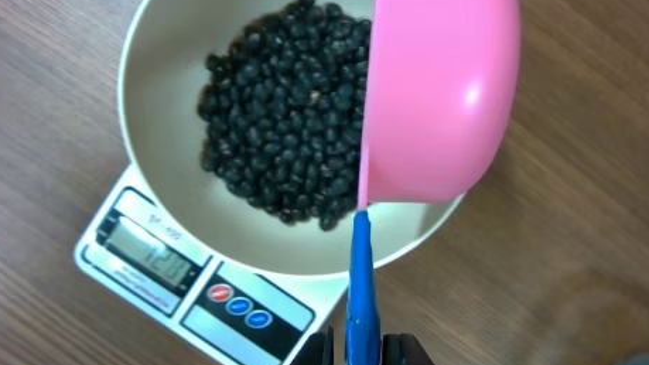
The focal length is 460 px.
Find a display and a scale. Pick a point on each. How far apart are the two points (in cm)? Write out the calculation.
Display: pixel (135, 244), depth ≈ 28.2 cm
Scale: pixel (248, 316), depth ≈ 28.4 cm
Offset across the image ≈ 8.3 cm
Depth offset = 28.4 − 28.2 = 0.2 cm
Straight-line distance = √(offset across the image² + depth offset²) = √(8.3² + 0.2²) = 8.3 cm
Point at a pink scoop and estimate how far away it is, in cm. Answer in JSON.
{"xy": [446, 24], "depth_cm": 10.2}
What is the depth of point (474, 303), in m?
0.316
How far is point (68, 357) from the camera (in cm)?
29.5
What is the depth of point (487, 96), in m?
0.103
